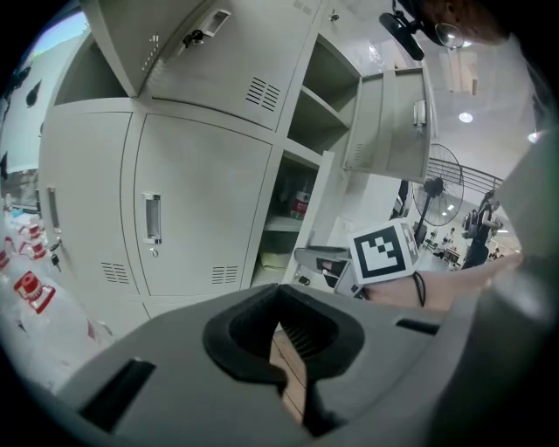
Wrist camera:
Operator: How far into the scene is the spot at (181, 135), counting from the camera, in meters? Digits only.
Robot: 0.180
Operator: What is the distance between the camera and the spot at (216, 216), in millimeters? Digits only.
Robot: 268
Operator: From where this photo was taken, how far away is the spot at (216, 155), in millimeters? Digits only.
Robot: 225
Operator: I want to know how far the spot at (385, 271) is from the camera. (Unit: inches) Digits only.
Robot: 4.6
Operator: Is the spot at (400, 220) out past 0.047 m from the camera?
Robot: yes
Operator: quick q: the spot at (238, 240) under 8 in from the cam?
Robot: no
